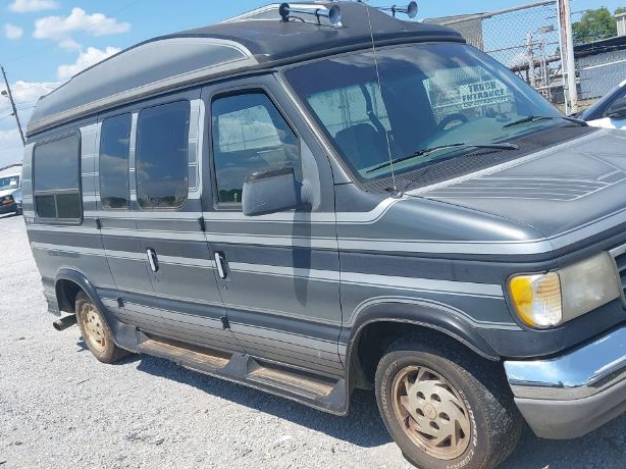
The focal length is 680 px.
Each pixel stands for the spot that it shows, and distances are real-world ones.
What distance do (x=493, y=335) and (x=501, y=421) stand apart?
484mm

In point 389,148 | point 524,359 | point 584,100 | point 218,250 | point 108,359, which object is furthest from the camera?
point 584,100

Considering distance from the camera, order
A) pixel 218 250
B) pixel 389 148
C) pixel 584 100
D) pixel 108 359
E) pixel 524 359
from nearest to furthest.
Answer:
pixel 524 359 < pixel 389 148 < pixel 218 250 < pixel 108 359 < pixel 584 100

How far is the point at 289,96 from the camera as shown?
147 inches

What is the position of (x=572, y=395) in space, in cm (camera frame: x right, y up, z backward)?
(108, -67, -274)

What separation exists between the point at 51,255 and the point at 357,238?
4.26m

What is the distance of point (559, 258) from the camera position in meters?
2.72

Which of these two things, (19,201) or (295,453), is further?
(19,201)

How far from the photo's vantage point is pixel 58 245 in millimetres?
6422

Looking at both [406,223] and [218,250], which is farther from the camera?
[218,250]

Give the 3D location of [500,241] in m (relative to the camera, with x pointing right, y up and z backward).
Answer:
(0.78, -0.03, -2.79)

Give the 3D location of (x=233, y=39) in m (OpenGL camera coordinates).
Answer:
(-0.47, 1.18, -4.15)

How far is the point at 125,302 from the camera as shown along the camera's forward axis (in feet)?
18.5

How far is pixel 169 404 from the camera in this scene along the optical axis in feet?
17.2

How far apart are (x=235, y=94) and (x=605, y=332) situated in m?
2.47

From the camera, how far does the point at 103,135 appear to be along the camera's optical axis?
5385 millimetres

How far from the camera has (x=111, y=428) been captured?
4.98 m

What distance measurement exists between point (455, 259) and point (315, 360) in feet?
4.12

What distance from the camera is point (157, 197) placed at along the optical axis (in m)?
4.76

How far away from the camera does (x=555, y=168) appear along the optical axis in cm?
330

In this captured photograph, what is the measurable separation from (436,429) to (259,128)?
6.39 feet

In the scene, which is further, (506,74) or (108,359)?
(108,359)

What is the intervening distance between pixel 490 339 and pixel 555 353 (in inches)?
10.7
